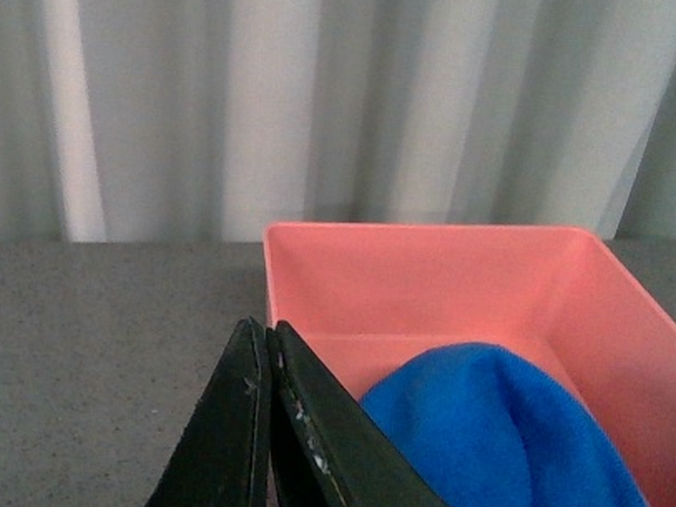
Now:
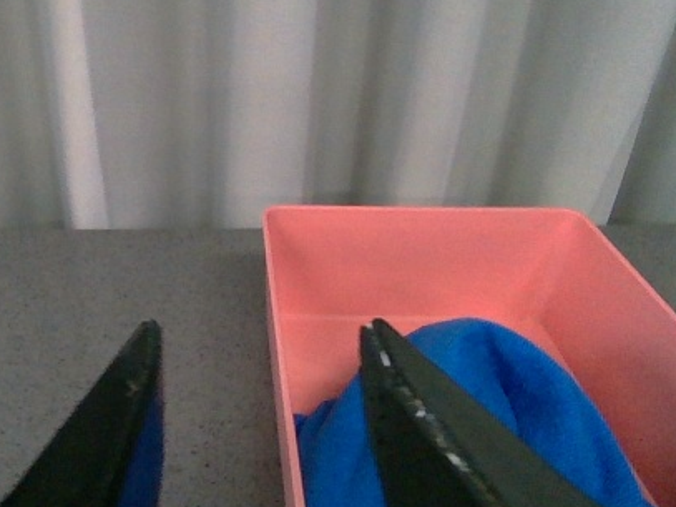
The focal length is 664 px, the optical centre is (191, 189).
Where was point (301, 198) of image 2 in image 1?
[303, 212]
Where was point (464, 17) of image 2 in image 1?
[470, 29]
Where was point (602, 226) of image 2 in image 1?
[609, 242]
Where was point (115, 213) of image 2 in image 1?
[113, 226]
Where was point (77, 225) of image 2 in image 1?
[74, 237]
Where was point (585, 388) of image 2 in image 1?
[594, 411]
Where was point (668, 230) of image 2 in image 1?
out of view
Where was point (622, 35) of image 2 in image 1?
[631, 48]
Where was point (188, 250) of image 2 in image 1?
[187, 264]
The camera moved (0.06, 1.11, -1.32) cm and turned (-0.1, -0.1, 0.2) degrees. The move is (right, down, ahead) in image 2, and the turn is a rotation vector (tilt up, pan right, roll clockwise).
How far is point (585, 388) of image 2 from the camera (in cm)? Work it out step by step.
In image 1: (594, 411)
Lens distortion: small
Without the rotation = (594, 411) rotated by (0.1, 0.1, -0.2) degrees = (596, 409)
Shift in y = 409 - 388 = 21 px
Pixels from centre = 409 - 189 = 220 px
Depth = (focal length * move down - pixels from centre * move ahead) / shift = (664 * 1.11 - 220 * (-1.32)) / 21 = (737.04 - (-290.4)) / 21 = 1027.44 / 21 = 48.9 cm
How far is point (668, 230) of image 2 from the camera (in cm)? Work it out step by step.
In image 1: out of view, so can't triangulate
Depth by eye ~ 67.3 cm
